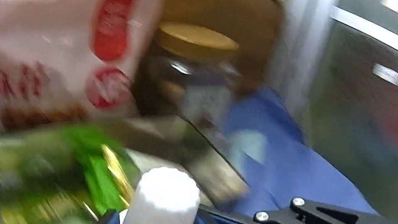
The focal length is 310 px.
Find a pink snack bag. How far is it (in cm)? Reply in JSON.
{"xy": [45, 59], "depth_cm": 25.6}
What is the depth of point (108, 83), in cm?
29.2
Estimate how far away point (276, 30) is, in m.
0.500
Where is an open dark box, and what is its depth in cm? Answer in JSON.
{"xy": [195, 146], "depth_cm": 30.7}
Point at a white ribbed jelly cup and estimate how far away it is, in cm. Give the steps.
Location: (159, 213)
Opposite edges: (128, 210), (194, 221)
Apparent size = √((194 - 128)² + (221 - 210)²) = 67 px
Actual size ≈ 3.1 cm
Depth = focal length · actual size / apparent size = 310 · 3.1 / 67 = 14.3 cm
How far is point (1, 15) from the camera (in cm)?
22.2
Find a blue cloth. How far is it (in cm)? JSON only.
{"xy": [277, 158], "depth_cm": 42.0}
